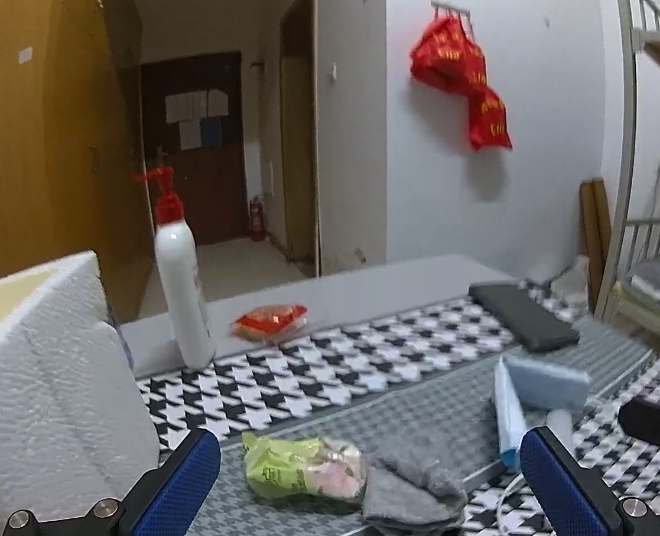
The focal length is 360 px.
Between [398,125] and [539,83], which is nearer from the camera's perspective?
[398,125]

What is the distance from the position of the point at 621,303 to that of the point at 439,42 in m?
1.230

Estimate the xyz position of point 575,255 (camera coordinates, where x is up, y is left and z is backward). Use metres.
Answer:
(0.138, -1.571, -1.978)

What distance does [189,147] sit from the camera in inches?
135.34

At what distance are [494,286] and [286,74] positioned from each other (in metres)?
2.604

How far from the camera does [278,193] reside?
3.096m

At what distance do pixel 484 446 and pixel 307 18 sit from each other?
255.9 cm

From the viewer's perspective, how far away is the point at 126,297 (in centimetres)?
204.7

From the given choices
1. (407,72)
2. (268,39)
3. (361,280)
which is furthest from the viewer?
(268,39)

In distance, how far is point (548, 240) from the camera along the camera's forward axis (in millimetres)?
1820

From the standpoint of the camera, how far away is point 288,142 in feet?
8.842

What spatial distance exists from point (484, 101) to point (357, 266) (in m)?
0.979

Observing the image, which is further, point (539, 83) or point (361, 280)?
point (539, 83)

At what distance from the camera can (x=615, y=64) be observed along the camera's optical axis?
60.63 inches

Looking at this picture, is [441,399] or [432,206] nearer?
[441,399]

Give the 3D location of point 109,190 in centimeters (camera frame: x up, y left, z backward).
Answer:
(52.5, 137.1, -193.6)

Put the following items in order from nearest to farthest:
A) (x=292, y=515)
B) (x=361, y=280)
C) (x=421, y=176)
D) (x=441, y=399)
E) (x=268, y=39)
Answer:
(x=292, y=515) → (x=441, y=399) → (x=361, y=280) → (x=421, y=176) → (x=268, y=39)

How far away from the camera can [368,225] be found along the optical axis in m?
1.600

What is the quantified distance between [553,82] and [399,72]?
0.984 m

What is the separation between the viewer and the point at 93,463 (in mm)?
135

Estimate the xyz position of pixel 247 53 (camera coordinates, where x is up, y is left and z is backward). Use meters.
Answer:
(2.292, 0.915, -3.305)

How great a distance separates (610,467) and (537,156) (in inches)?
71.91

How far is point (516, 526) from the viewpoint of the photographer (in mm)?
158
